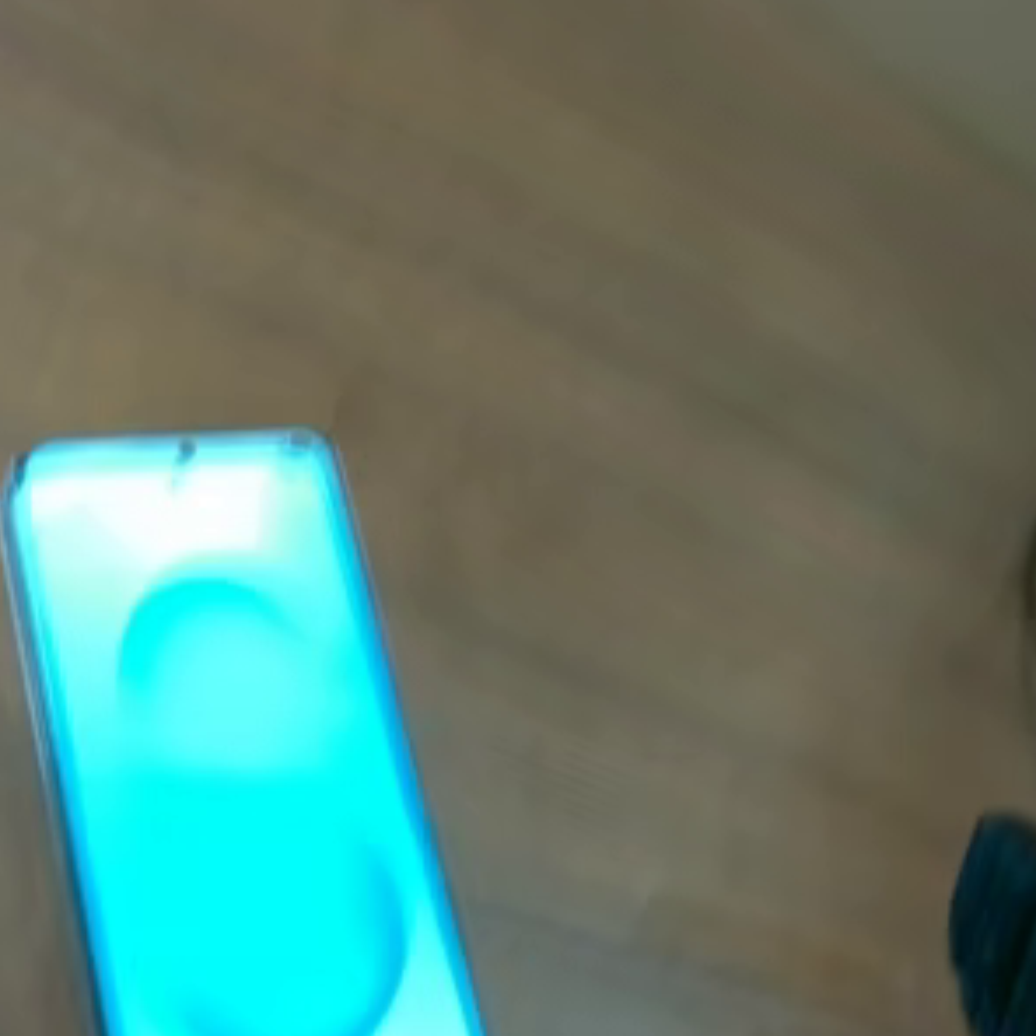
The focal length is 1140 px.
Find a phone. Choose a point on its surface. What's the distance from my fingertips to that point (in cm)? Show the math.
Where the fingertips would meet: pixel (413, 870), depth: about 9.5 cm
Phone: pixel (278, 974), depth: about 20.1 cm
Ahead = object depth - fingertip depth = 20.1 - 9.5 = 10.6 cm
Right of the fingertips: about -2.5 cm
Down from the fingertips: about 5.6 cm
Distance = sqrt(ahead^2 + right^2 + down^2) = sqrt(10.6^2 + (-2.5)^2 + 5.6^2) = 12.2 cm
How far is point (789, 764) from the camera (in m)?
0.301
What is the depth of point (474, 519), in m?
0.279
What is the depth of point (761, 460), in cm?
34.8
